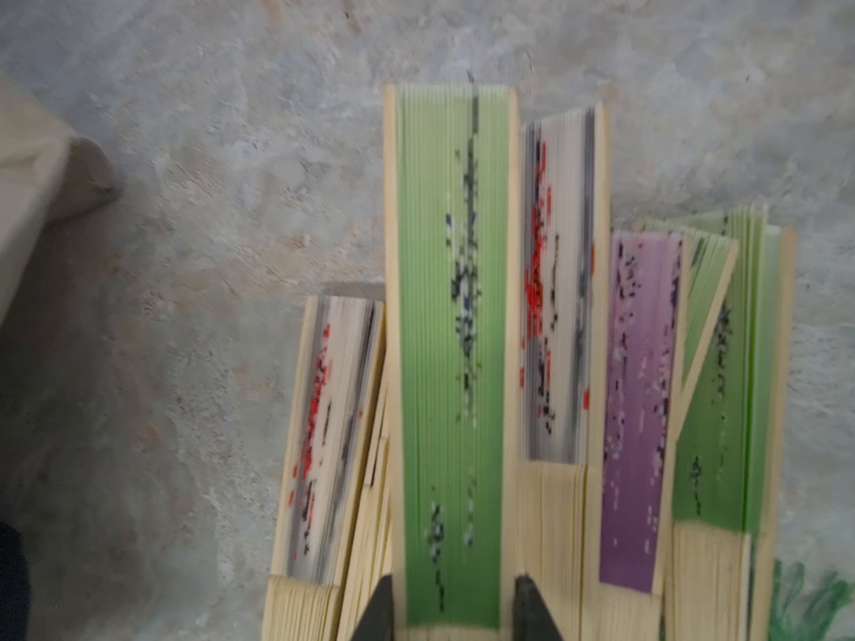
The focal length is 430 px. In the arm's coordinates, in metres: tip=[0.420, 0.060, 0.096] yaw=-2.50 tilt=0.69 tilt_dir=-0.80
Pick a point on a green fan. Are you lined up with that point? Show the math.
Green fan: at (450, 370)
Spot straight below the gripper: (473, 600)
Gap right in the picture ≈ -0.002 m
Gap up in the picture ≈ 0.044 m
Picture right, in the arm's axes = (cos(yaw), sin(yaw)) = (cos(-2.50), sin(-2.50)) = (-0.801, -0.598)
Picture up, in the arm's axes = (-sin(yaw), cos(yaw)) = (0.598, -0.801)
Move = gap right × picture right + gap up × picture up = -0.002 × (-0.801, -0.598) + 0.044 × (0.598, -0.801) = (0.028, -0.034) m
Target = tip + move = (0.420, 0.060) + (0.028, -0.034) = (0.448, 0.026) m
Distance to move = √(0.028² + (-0.034)²) = 0.044 m
Lined up (within 0.02 m)? 0.044 ≥ 0.02, so no
